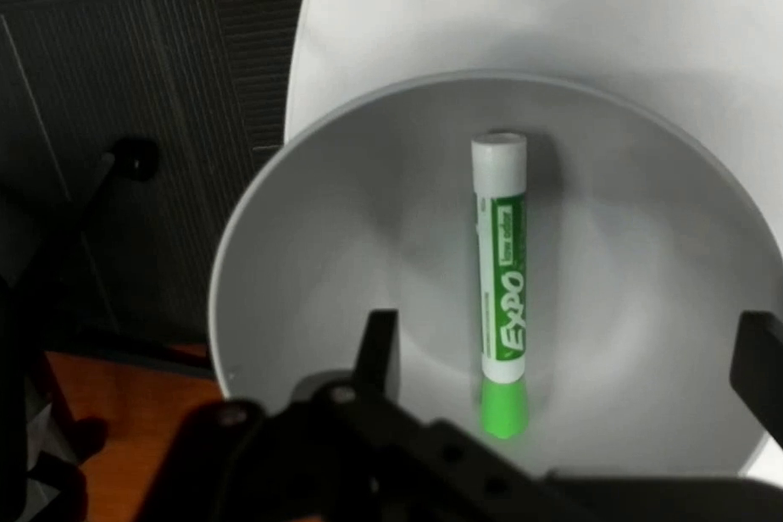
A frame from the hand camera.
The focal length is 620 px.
Would the green marker make it through a 2.7 centimeters-wide passage? (Y/N) Answer: Y.
distance from the green marker at (503,286) to the grey bowl at (646,254)? Measure in cm. No need to be exact. Answer: 6
What's the distance to the green marker from the camera position? Measure in cm. No need to be exact. Answer: 22
